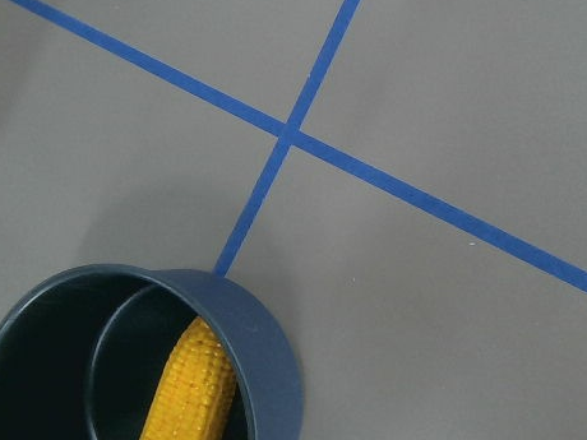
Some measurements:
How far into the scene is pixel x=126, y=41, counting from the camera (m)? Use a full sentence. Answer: The distance from the camera to pixel x=126, y=41 is 0.426 meters.
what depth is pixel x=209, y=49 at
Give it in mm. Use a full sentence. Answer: Measured from the camera, pixel x=209, y=49 is 402 millimeters away.
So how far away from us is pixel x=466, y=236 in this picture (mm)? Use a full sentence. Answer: The camera sees pixel x=466, y=236 at a depth of 338 millimeters.
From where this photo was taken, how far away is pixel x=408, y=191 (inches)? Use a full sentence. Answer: The camera sees pixel x=408, y=191 at a depth of 13.8 inches.
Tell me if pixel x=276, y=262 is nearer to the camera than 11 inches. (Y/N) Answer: N
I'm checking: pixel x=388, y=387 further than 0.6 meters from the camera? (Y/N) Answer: N
